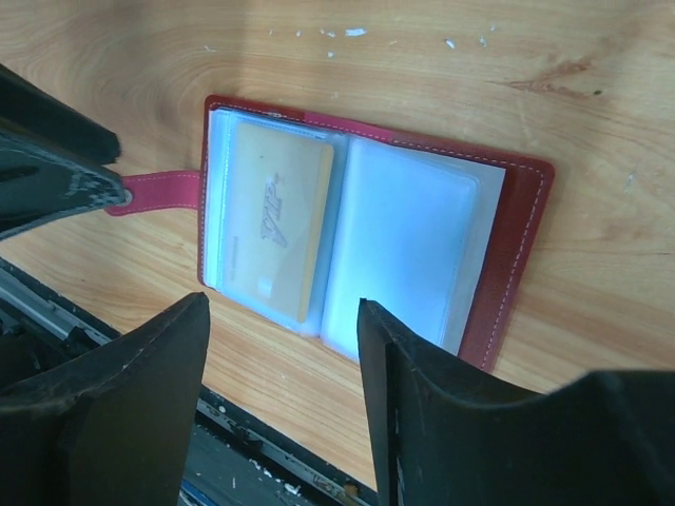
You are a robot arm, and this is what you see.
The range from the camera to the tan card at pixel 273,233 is 21.2 cm.
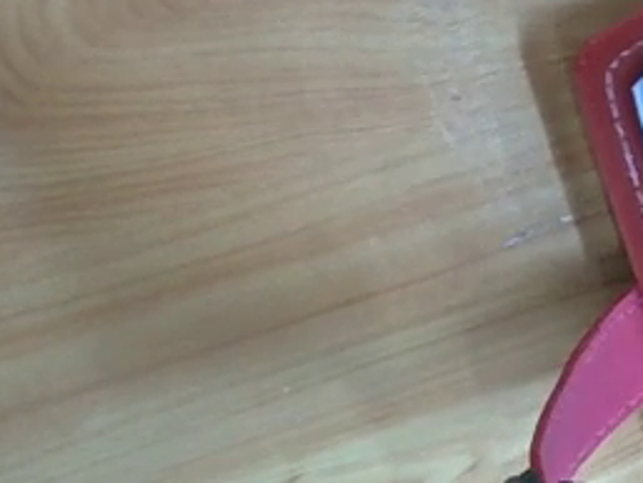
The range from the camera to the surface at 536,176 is 17.2 cm.
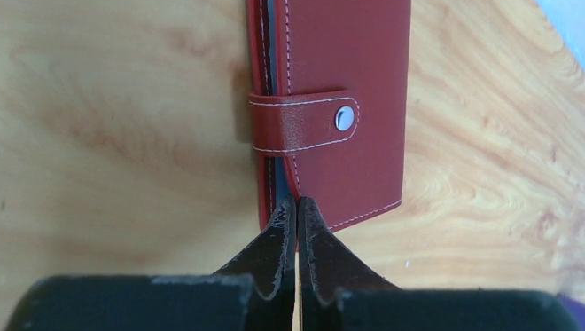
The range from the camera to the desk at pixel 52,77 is 10.7 cm.
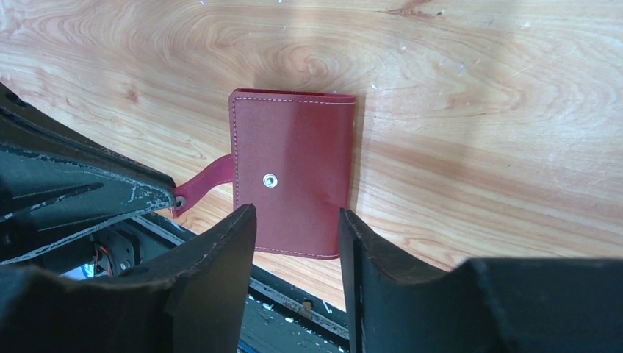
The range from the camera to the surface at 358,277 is 9.1 cm.
